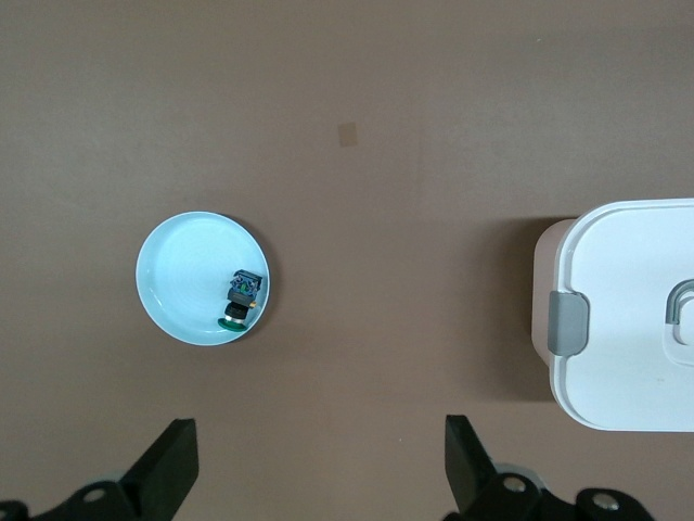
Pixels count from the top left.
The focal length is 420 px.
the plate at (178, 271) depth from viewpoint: 58.6 cm.
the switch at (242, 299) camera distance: 55.6 cm.
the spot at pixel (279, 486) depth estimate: 62.8 cm.
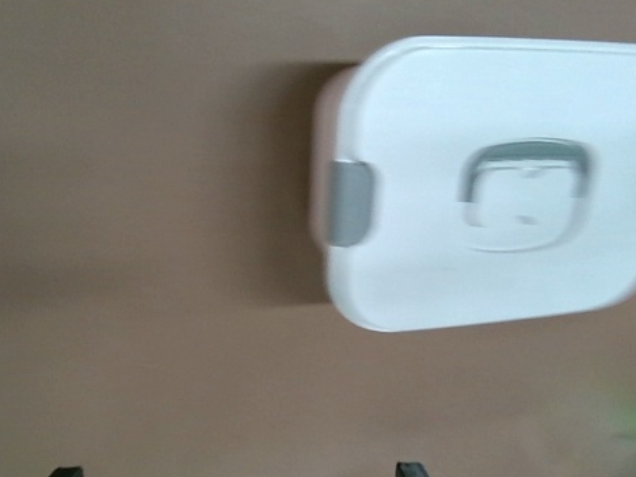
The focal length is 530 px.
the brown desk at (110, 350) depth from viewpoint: 54.2 cm.
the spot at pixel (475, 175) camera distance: 43.5 cm.
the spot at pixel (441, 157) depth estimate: 41.9 cm.
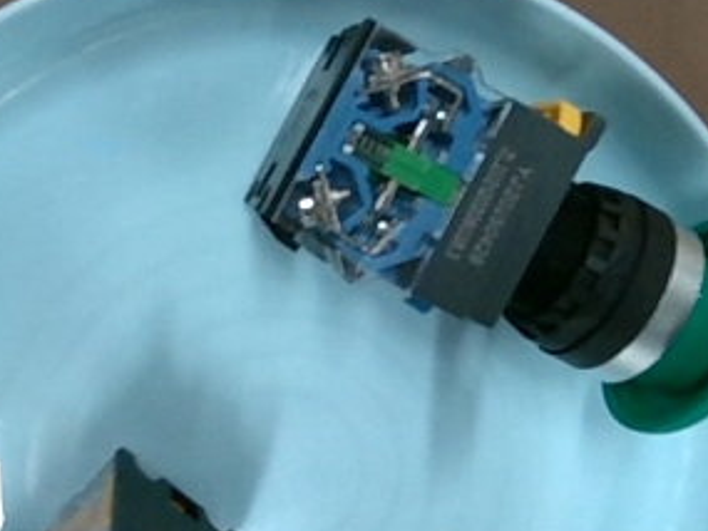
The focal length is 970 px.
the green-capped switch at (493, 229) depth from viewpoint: 14.6 cm.
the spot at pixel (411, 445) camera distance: 18.2 cm.
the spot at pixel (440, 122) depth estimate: 14.2 cm.
